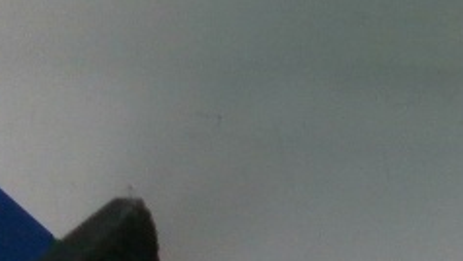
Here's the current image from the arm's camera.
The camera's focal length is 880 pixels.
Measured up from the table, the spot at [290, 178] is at 0.000 metres.
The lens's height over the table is 0.442 metres.
